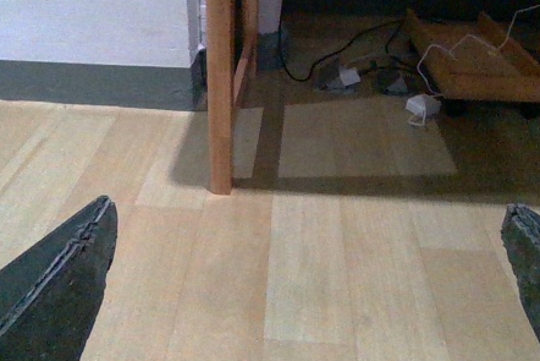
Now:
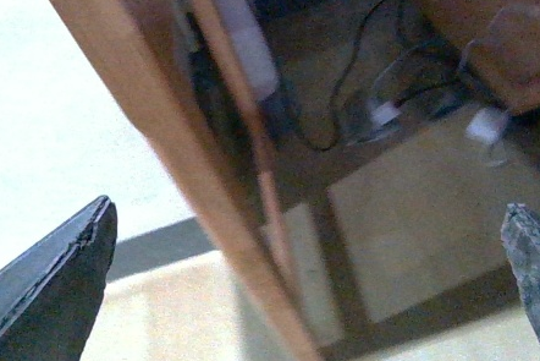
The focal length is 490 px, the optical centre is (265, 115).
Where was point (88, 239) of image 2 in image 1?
on the gripper
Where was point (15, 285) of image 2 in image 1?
on the gripper
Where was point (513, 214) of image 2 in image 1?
on the gripper
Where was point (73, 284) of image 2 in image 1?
on the gripper
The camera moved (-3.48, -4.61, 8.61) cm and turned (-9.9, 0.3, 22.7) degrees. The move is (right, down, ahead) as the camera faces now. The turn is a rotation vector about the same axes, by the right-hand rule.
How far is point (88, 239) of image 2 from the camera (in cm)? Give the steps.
Match in image 1: it moves with the camera, so can't triangulate
Depth by eye ≈ 8.5 cm
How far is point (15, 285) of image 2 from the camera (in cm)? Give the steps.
Match in image 1: it moves with the camera, so can't triangulate
Depth by eye ≈ 7.1 cm
